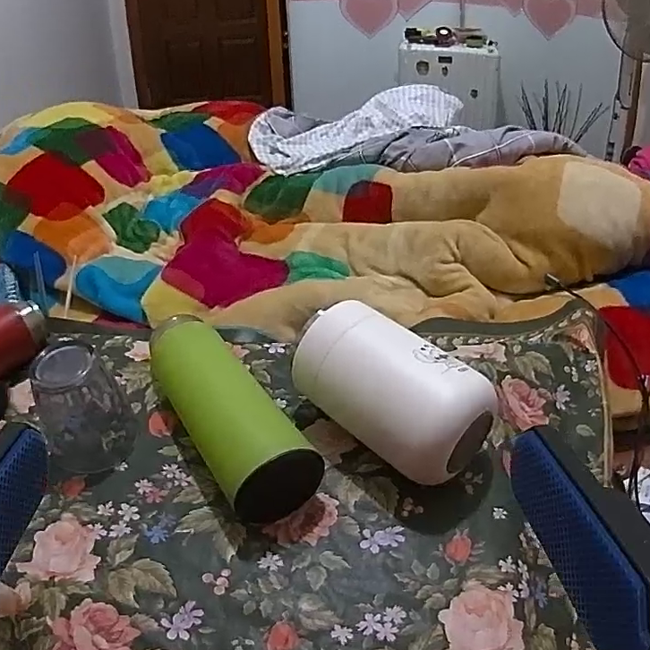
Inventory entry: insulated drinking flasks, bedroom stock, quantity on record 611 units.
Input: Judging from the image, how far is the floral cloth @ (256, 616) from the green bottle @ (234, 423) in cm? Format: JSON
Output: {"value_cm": 12.4}
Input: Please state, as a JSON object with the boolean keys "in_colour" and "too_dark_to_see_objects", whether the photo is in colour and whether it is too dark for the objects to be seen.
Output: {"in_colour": true, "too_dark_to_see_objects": false}
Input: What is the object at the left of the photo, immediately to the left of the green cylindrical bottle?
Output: A transparent cup
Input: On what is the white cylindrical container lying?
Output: On a floral cloth
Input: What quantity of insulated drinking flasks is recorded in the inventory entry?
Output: The recorded quantity is 611 units.
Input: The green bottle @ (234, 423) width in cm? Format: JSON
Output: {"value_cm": 6.4}
